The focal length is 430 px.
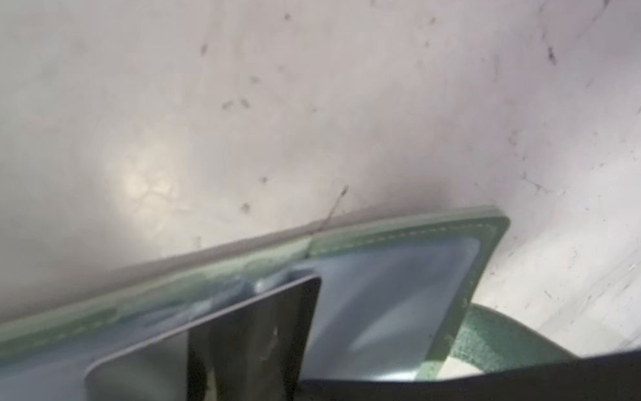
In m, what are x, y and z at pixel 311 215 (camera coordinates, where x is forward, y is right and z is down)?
(0.098, -0.003, 0.003)

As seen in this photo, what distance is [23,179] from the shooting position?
5.6 centimetres

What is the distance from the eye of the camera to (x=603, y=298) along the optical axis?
256mm

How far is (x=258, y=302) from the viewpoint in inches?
3.90

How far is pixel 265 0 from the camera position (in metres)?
0.067

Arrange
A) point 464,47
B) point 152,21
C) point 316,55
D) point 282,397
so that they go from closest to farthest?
point 152,21 → point 316,55 → point 464,47 → point 282,397

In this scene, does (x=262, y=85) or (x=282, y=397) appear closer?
(x=262, y=85)

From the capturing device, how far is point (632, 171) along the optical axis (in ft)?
0.621

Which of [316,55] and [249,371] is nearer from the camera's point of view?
[316,55]

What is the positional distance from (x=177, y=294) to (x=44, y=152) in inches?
1.48

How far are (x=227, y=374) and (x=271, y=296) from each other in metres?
0.022

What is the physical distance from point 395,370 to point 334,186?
8.4cm

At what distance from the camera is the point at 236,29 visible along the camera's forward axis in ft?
0.218

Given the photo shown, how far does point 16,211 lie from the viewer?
2.27 inches

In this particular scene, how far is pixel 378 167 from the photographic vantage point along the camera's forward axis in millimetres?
103

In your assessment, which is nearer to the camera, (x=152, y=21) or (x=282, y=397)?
(x=152, y=21)

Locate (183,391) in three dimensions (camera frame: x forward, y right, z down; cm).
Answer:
(9.7, -3.2, 4.2)

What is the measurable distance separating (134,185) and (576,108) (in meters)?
0.125

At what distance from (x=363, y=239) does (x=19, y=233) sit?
7.6 centimetres

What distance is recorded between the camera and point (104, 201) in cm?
6.6

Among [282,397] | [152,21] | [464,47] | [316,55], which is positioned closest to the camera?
[152,21]

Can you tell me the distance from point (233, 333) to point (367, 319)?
46 mm

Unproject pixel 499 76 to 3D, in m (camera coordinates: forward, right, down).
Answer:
(0.113, 0.040, -0.027)
